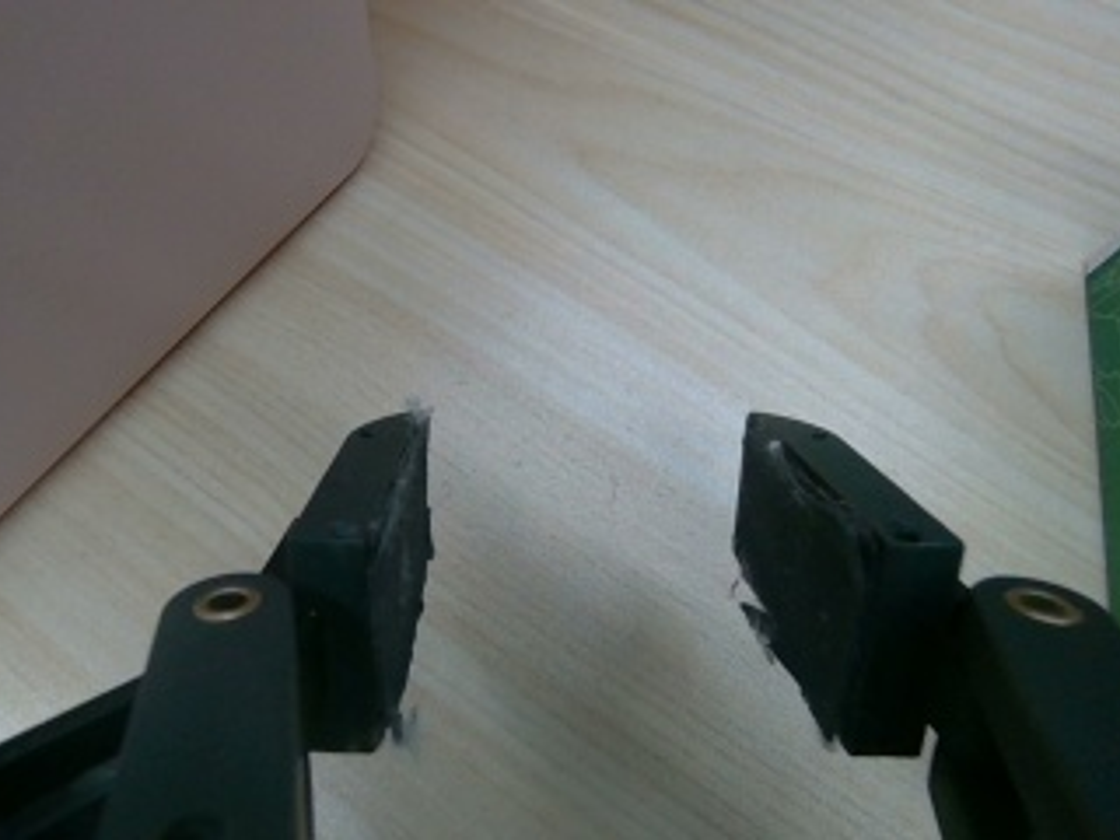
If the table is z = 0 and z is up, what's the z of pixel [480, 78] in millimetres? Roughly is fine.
0
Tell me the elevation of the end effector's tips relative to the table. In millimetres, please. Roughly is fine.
20
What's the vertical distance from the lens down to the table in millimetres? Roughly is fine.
125
